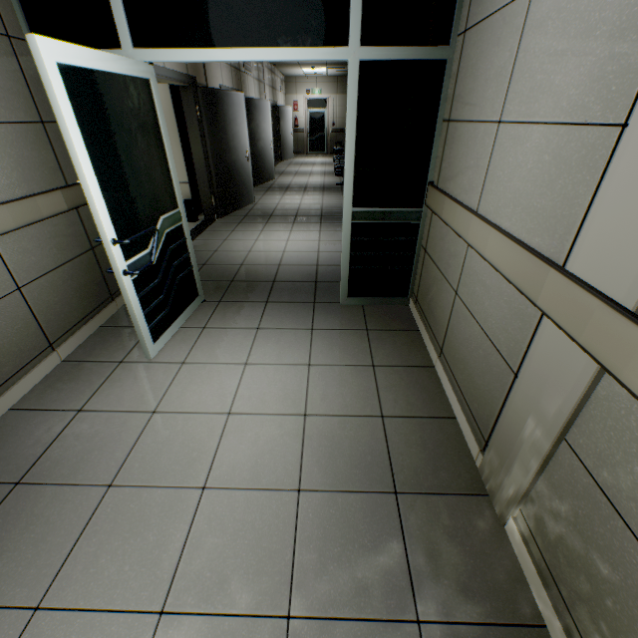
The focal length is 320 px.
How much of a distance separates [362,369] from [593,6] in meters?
2.08

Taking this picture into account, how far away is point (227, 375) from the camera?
2.41m

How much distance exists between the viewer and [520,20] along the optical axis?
145 cm

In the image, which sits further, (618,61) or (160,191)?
(160,191)

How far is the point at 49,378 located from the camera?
7.83 feet

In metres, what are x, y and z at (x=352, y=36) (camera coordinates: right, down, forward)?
(0.23, -1.93, 2.18)

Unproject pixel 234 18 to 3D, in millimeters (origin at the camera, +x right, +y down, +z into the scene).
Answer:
(-574, -2046, 2172)

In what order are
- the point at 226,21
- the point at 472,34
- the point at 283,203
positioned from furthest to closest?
the point at 283,203
the point at 226,21
the point at 472,34

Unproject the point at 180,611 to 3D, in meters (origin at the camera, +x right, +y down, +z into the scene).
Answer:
(-0.54, 1.15, 1.26)

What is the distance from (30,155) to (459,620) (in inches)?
144

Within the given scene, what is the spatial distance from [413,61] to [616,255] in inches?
83.9

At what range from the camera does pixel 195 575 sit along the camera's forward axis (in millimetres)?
1354

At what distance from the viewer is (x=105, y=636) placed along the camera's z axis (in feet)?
3.92

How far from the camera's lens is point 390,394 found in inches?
88.1

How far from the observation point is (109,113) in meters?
2.00

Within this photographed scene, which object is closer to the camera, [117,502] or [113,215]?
[117,502]

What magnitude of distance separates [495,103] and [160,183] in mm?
2370

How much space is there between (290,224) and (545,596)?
5.52 metres

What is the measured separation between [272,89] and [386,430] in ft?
45.2

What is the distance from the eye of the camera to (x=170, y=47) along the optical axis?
2264 millimetres

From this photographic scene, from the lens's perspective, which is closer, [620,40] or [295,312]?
[620,40]

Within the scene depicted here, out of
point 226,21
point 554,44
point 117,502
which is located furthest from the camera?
point 226,21

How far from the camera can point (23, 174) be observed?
2236 millimetres
